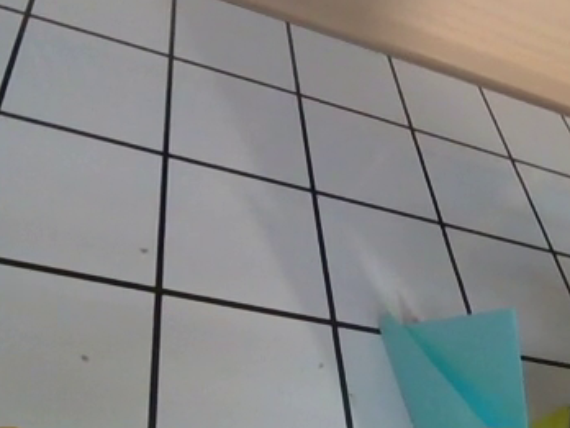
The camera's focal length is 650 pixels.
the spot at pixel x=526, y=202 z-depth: 52.6 cm
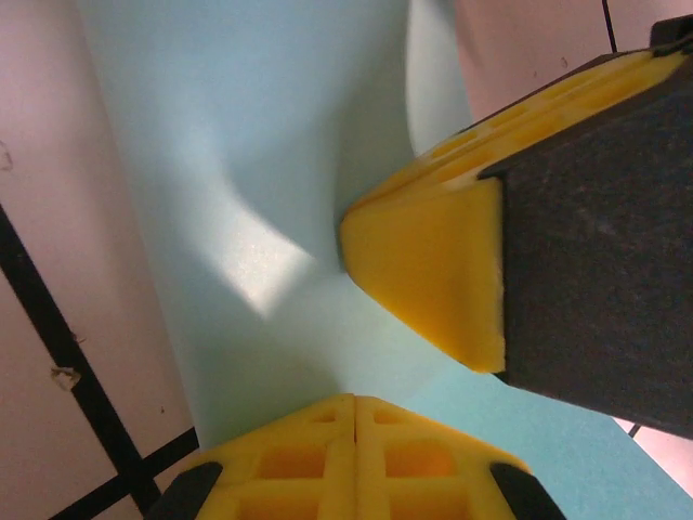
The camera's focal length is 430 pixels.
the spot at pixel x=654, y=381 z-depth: 6.3 cm
